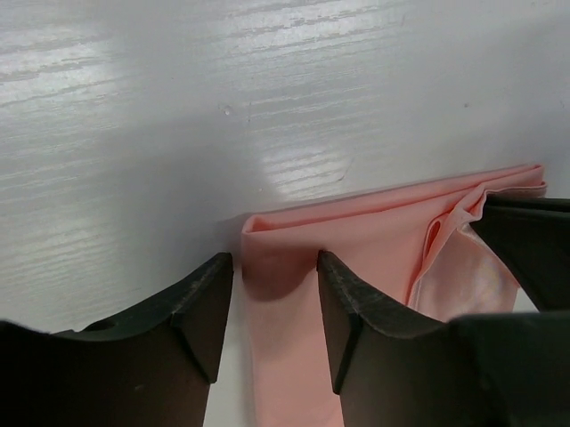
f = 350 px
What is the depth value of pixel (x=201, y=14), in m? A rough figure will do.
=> about 0.11 meters
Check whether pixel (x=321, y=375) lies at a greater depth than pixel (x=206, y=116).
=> yes
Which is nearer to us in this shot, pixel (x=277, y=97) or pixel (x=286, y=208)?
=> pixel (x=277, y=97)
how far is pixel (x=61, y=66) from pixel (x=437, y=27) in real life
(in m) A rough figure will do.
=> about 0.14 meters
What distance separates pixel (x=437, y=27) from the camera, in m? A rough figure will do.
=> about 0.14 meters
